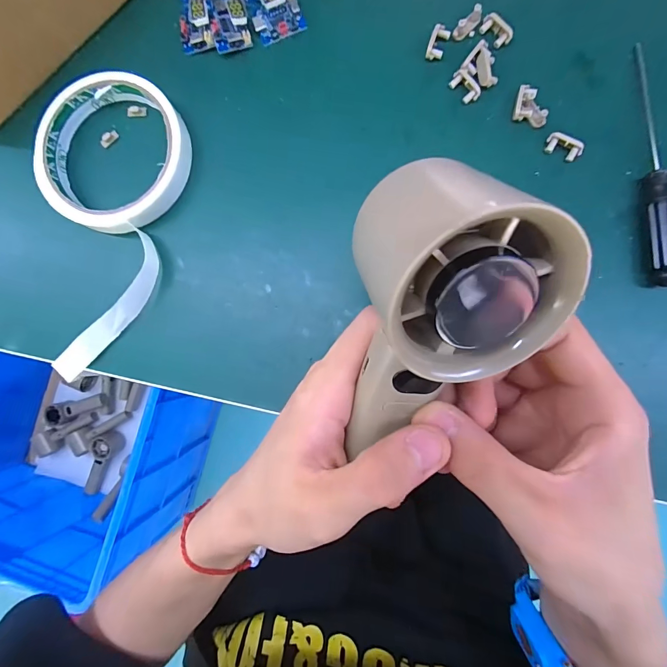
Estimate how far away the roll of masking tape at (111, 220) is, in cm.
22.4
